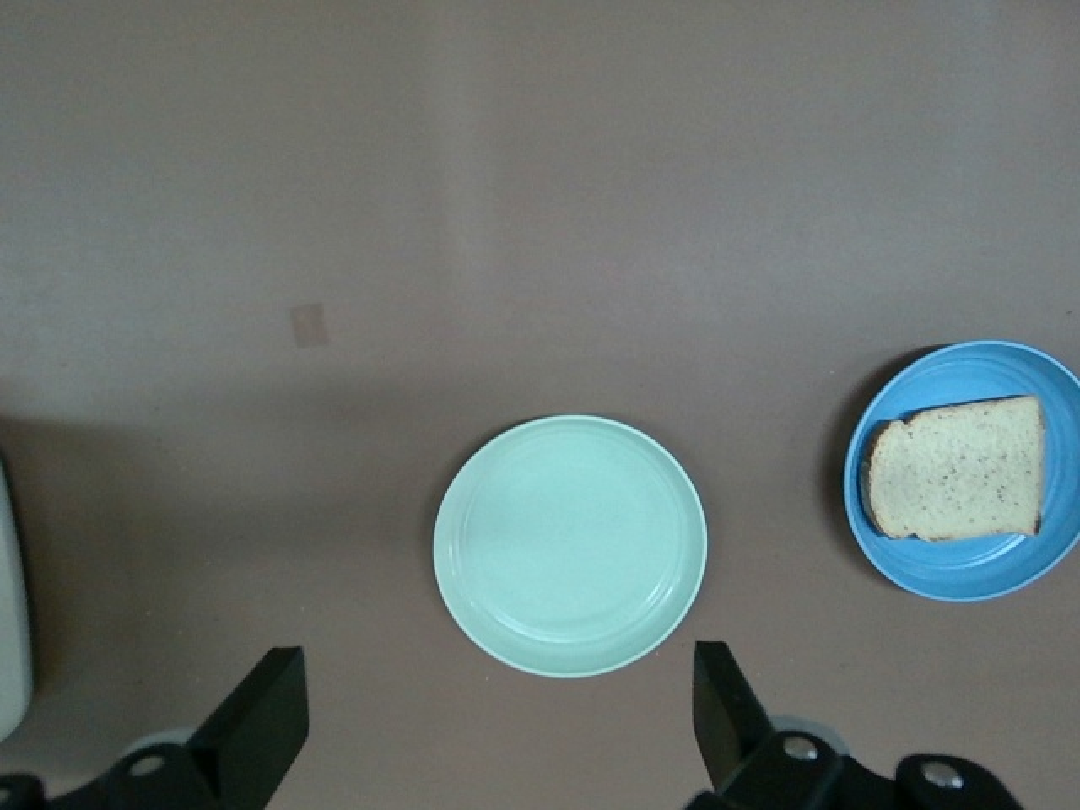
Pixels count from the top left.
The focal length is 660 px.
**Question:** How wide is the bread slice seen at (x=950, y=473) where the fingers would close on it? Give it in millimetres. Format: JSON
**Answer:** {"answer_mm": 101}

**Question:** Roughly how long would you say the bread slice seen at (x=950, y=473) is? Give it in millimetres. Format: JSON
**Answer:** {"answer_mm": 141}

